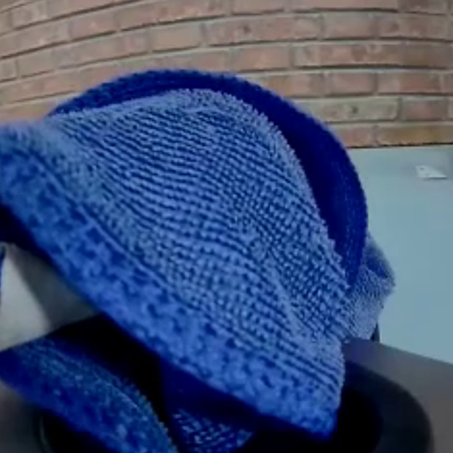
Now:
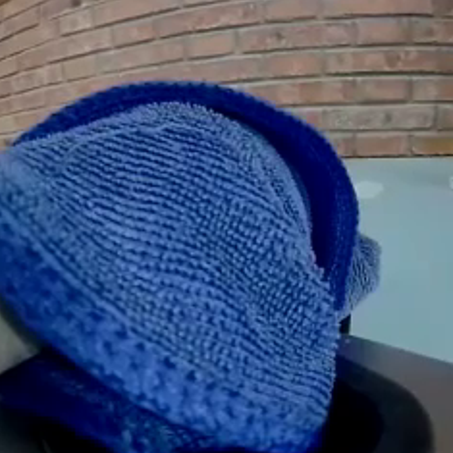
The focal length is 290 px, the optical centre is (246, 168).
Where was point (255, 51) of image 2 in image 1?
[222, 43]
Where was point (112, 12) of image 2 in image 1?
[70, 3]
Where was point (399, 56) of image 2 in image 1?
[365, 50]
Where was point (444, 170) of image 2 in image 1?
[410, 159]
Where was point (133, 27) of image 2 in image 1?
[93, 19]
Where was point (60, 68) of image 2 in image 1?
[14, 63]
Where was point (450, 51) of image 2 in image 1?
[413, 45]
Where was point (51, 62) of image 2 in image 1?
[3, 57]
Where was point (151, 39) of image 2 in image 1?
[111, 31]
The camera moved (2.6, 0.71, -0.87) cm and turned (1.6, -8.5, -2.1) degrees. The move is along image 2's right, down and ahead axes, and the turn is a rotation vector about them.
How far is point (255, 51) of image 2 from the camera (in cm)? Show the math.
Same point in image 1: (222, 43)
Lens distortion: too large to triangulate
Depth: about 58.6 cm
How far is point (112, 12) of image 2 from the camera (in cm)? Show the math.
Same point in image 1: (70, 3)
Lens distortion: too large to triangulate
Depth: about 61.9 cm
